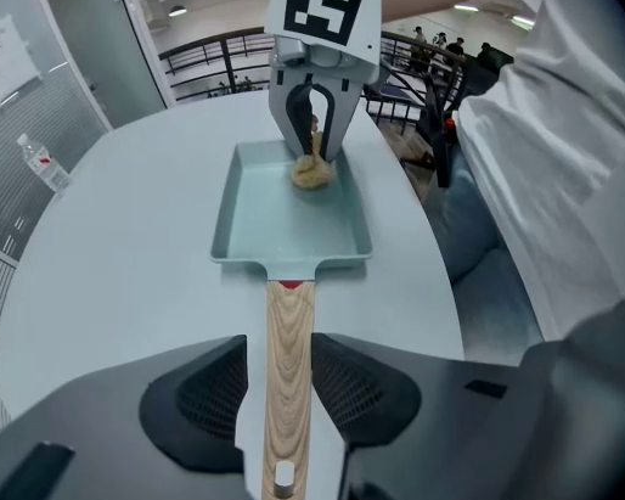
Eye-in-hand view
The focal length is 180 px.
Input: is there a scrubber here
Output: yes
Input: When you look at this picture and think about how far things are from the camera, which would you say is nearer, the spot at (282, 84) or the spot at (362, 138)?
Output: the spot at (282, 84)
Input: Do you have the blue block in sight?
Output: no
Input: For this image, determine the depth of the spot at (240, 77). Use cm.
Output: 143.5 cm
